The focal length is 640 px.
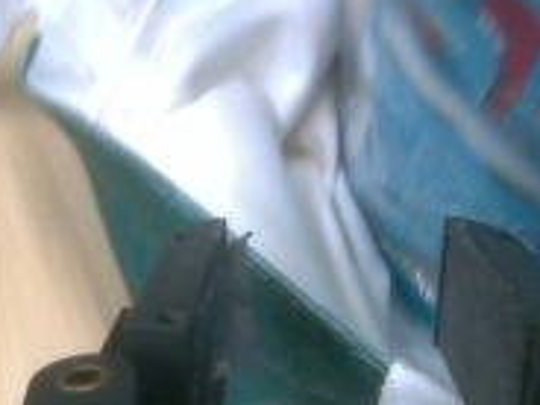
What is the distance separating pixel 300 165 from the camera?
0.233 m

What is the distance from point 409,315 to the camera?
21.2 centimetres

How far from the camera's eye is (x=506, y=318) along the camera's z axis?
7.9cm

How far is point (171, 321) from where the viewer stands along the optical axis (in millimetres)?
74

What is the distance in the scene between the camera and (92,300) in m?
0.219

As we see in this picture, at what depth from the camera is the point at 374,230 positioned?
0.220m

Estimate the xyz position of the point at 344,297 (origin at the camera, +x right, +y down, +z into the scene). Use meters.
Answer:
(0.024, 0.031, 0.207)

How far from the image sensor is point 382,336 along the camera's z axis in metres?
0.206

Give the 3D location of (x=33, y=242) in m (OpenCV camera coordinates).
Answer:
(-0.086, 0.015, 0.232)

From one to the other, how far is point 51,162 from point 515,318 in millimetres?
210

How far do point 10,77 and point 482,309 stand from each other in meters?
0.240

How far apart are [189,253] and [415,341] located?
0.137m

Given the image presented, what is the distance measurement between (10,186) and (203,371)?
0.630ft

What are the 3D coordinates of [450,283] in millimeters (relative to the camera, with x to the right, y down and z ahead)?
(28, 13, 98)

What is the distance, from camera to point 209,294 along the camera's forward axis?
83 millimetres

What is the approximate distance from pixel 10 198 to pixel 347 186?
127 mm

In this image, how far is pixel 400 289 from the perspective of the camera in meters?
0.215

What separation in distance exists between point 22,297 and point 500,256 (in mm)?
179
